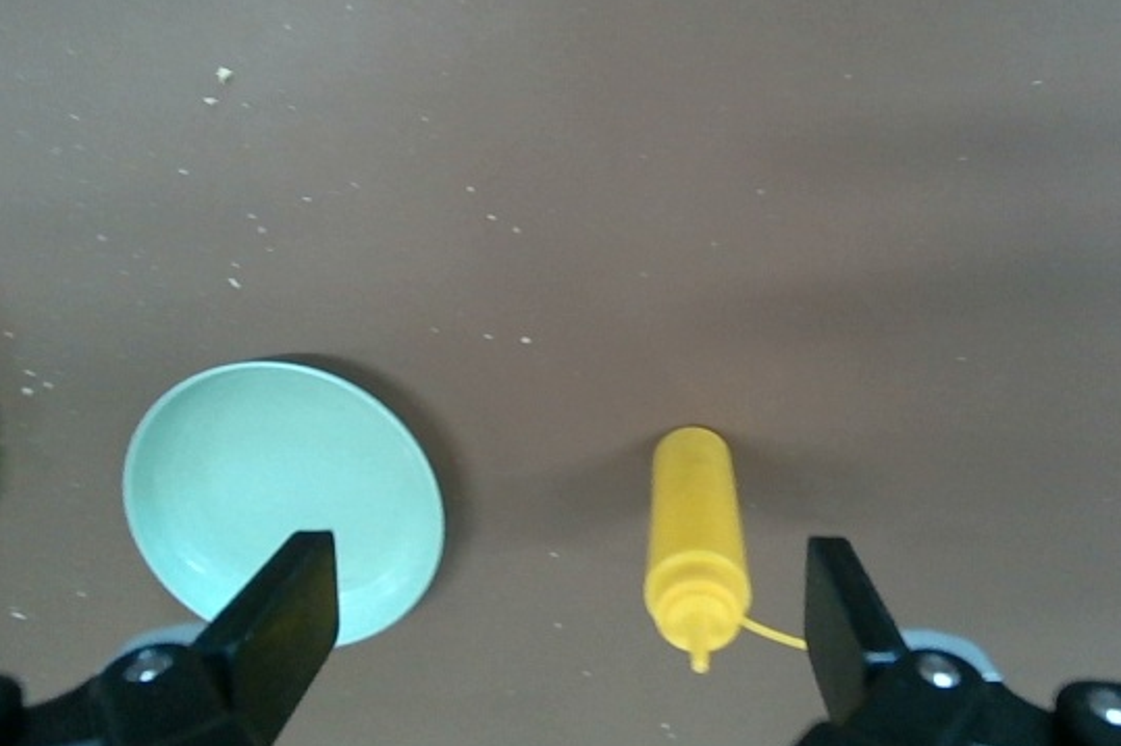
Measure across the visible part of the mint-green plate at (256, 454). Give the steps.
Actual size ≈ 19.6 cm
Edges: (125, 466), (441, 529)
Size in pixels = √((441 - 125)² + (529 - 466)²) = 322 px
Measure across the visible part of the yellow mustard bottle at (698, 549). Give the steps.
Actual size ≈ 4.5 cm
Edges: (649, 549), (743, 549)
Size in pixels = 743 - 649 = 94 px
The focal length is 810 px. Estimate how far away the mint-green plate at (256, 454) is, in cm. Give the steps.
Distance from the camera = focal length · actual size / size in pixels = 810 · 19.6 / 322 = 49.3 cm
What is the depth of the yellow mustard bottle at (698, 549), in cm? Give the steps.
Distance from the camera = focal length · actual size / size in pixels = 810 · 4.5 / 94 = 38.8 cm
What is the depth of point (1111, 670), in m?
0.526
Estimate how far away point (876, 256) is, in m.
0.463
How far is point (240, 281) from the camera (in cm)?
48.5
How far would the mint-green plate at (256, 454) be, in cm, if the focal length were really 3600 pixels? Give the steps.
Distance from the camera = focal length · actual size / size in pixels = 3600 · 19.6 / 322 = 219.1 cm
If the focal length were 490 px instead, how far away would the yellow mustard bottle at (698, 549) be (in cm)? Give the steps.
Distance from the camera = focal length · actual size / size in pixels = 490 · 4.5 / 94 = 23.5 cm
